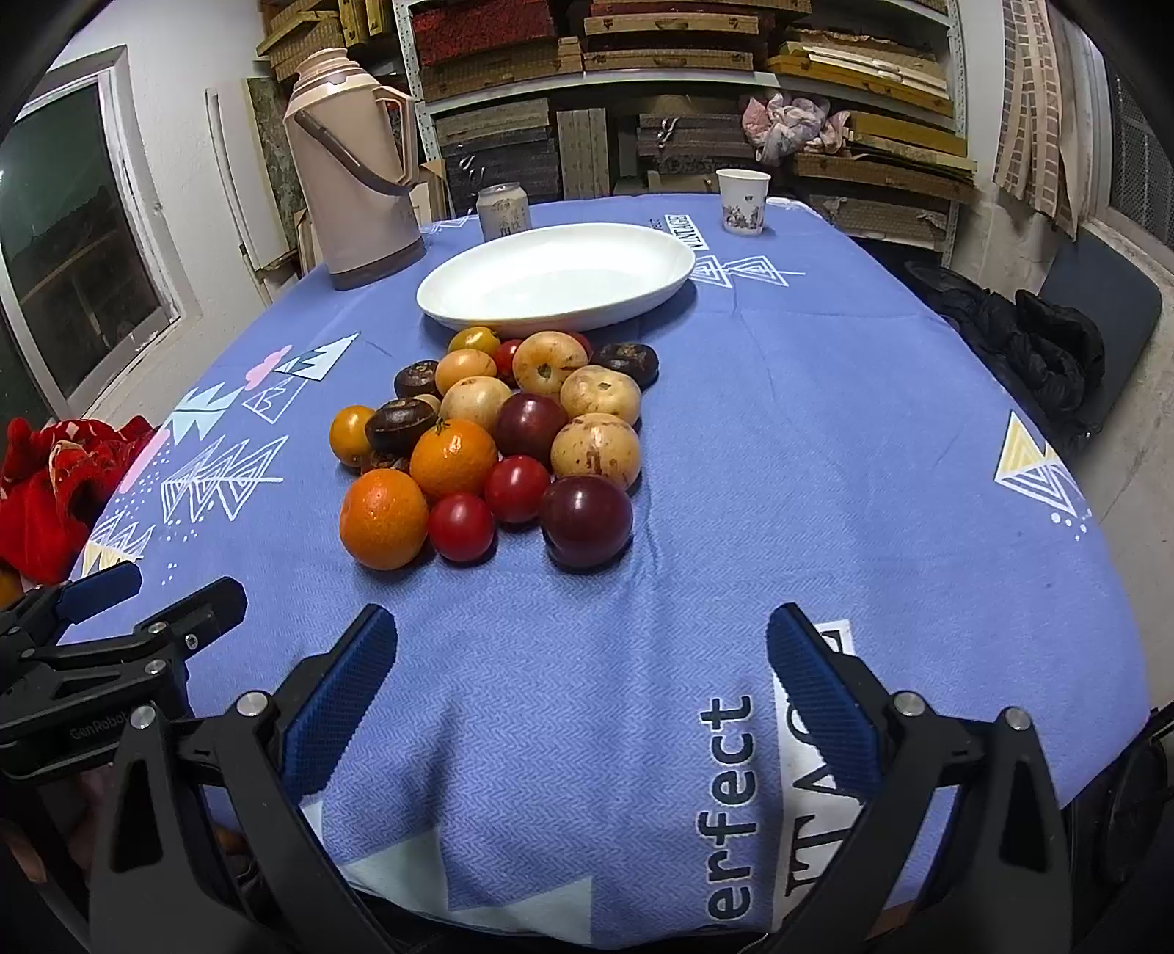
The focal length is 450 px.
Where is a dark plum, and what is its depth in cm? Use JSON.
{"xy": [588, 522], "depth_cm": 17.8}
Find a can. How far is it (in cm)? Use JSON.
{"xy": [503, 211], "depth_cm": 47.4}
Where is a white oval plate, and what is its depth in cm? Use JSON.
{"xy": [661, 290], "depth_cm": 30.8}
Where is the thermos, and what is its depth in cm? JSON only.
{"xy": [353, 169], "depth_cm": 42.3}
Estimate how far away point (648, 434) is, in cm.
25.2
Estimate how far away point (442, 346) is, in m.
0.359
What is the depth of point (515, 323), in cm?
29.9
